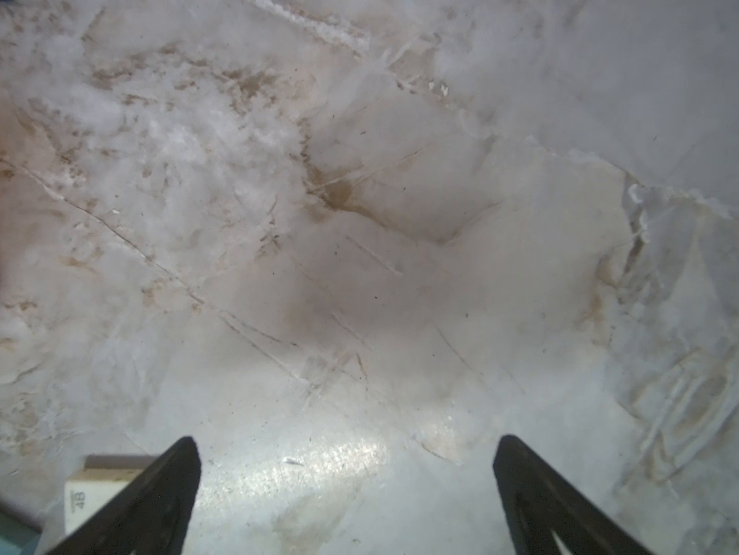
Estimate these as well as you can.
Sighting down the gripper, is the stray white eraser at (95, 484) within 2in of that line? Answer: No.
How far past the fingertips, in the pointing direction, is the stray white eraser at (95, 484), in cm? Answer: 2.2
